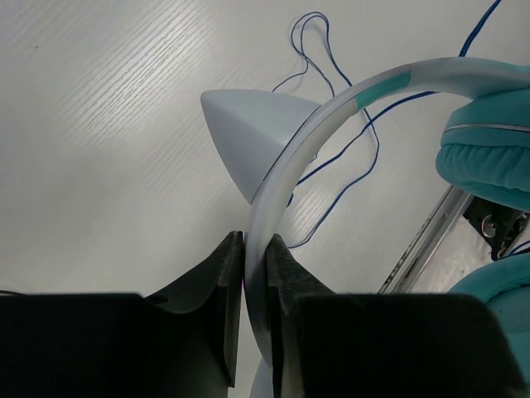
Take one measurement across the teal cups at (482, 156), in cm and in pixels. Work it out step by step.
Real span ≈ 4.7 cm
Opposite edges: (482, 88), (482, 197)
Apparent span = 197 - 88 = 109 px
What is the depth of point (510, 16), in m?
0.41
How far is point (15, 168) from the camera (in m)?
0.25
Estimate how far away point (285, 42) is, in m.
0.32
